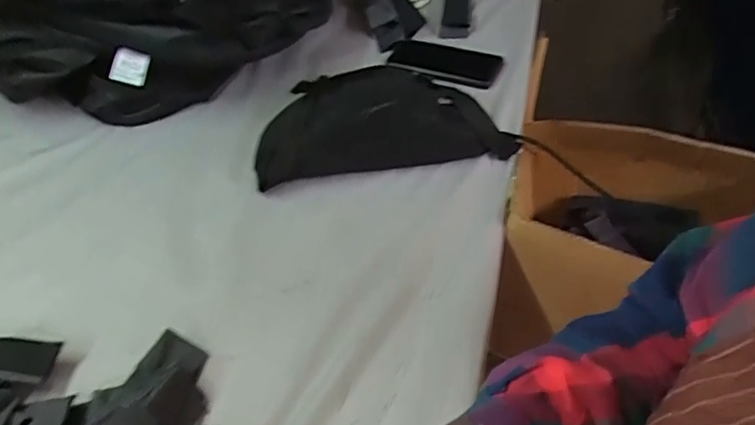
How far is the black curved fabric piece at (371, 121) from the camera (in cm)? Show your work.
Edges: (256, 175), (517, 140)
Real span ≈ 32.6 cm
Apparent span = √((517 − 256)² + (175 − 140)²) = 263 px
Focal length ≈ 560 px
Depth = focal length × real span / apparent span = 560 × 32.6 / 263 = 69.4 cm
